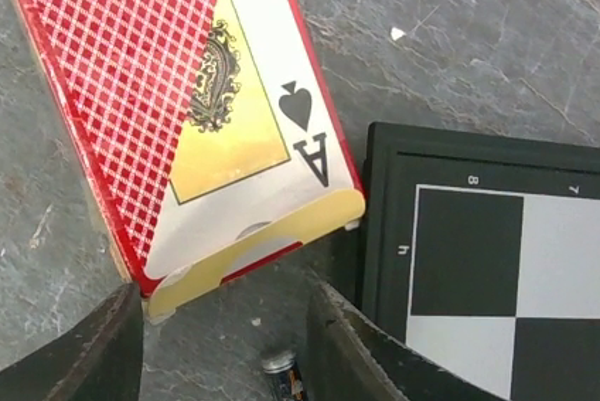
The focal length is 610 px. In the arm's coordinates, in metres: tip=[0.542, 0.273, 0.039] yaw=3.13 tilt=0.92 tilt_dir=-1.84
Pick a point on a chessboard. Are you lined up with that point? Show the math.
Chessboard: at (599, 277)
Going straight down, the gripper lands at: (222, 293)
Gap right in the image: about 0.119 m
Gap up in the image: about 0.000 m
Image right, in the arm's axes = (cos(yaw), sin(yaw)) = (cos(3.13), sin(3.13)) = (-1.000, 0.012)
Image up, in the arm's axes = (-sin(yaw), cos(yaw)) = (-0.012, -1.000)
Move = gap right * image right + gap up * image up = 0.119 * (-1.000, 0.012) + 0.000 * (-0.012, -1.000) = (-0.119, 0.001) m
Target = tip + move = (0.542, 0.273) + (-0.119, 0.001) = (0.423, 0.274) m
Length of the move = sqrt((-0.119)^2 + 0.001^2) = 0.119 m
Lined up (within 0.02 m)? 0.119 >= 0.02, so no
